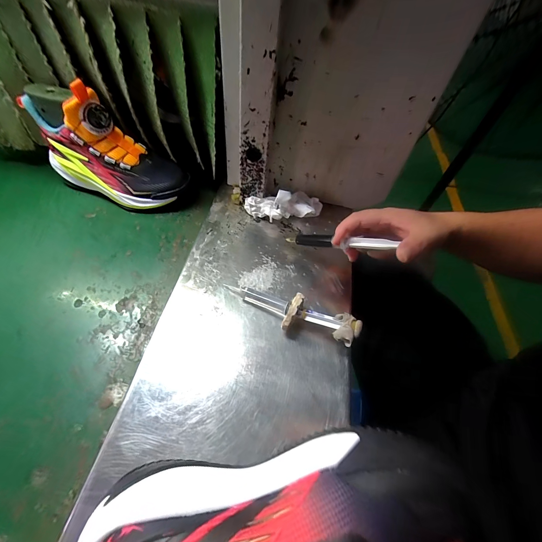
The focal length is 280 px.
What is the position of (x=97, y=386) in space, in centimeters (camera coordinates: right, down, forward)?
(-19.7, 13.1, 31.2)

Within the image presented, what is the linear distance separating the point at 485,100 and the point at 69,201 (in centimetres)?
94.6

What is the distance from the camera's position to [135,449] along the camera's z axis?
0.850ft

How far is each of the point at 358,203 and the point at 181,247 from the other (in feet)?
0.978

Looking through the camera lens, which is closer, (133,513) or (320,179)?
(133,513)

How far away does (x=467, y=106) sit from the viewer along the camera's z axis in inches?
26.37

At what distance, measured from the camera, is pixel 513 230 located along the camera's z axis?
0.328 m

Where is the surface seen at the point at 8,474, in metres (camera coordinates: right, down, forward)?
(-0.251, 0.195, 0.263)

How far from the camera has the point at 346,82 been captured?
31.8 cm

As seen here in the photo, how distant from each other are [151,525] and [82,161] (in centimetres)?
46.7

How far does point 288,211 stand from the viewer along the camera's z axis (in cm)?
44.5

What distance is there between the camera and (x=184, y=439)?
267 mm

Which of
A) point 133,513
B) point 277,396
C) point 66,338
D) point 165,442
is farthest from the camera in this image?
point 66,338

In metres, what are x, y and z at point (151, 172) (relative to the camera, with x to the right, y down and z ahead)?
(-0.188, -0.155, 0.434)

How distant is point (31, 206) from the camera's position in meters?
0.439

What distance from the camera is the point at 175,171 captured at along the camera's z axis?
0.453 m

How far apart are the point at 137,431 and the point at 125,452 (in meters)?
0.018

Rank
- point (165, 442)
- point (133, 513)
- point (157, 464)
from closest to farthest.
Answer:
point (133, 513), point (157, 464), point (165, 442)

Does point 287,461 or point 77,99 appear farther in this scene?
point 77,99

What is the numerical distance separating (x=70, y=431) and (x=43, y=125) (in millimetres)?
421

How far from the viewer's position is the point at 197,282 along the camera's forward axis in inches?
14.50

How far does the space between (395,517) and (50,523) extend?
0.970ft

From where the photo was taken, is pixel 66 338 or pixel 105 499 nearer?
pixel 105 499
